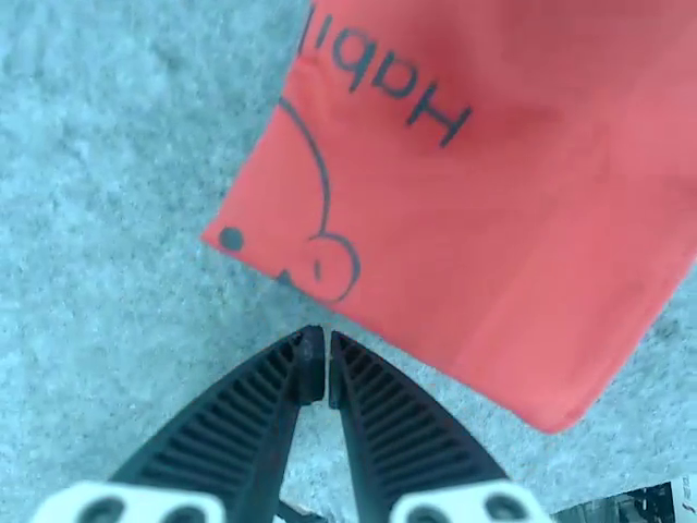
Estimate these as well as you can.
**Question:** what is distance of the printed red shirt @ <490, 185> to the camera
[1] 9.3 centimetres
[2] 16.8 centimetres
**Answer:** 2

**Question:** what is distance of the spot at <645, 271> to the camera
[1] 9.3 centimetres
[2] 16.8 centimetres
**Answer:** 2

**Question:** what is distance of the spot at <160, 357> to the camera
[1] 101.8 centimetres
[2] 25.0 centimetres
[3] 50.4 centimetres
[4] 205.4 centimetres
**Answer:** 2

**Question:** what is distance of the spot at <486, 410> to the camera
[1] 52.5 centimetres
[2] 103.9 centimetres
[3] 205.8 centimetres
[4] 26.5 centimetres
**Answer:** 4

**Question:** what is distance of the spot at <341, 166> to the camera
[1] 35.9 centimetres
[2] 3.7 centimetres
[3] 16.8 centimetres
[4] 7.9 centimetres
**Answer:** 3

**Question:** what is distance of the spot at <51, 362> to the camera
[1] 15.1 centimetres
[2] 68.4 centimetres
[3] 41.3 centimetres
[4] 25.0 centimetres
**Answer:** 4

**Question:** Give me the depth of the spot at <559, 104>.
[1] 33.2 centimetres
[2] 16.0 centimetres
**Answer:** 2

